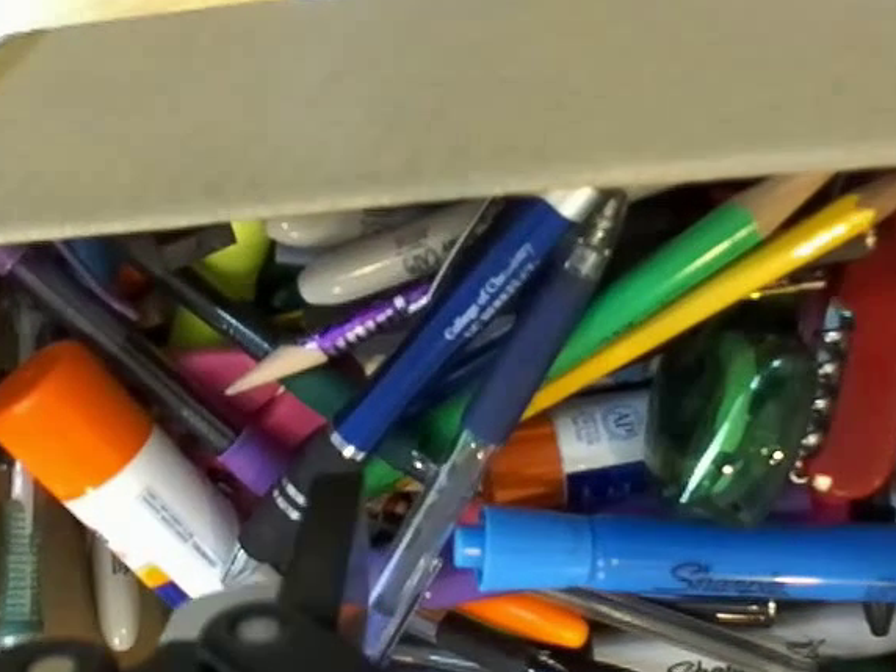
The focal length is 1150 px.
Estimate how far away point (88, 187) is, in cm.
19.4
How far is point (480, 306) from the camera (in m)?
0.213
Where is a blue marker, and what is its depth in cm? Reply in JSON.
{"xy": [536, 550], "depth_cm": 23.4}
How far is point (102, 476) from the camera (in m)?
0.248
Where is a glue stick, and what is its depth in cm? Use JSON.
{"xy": [69, 425], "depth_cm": 24.4}
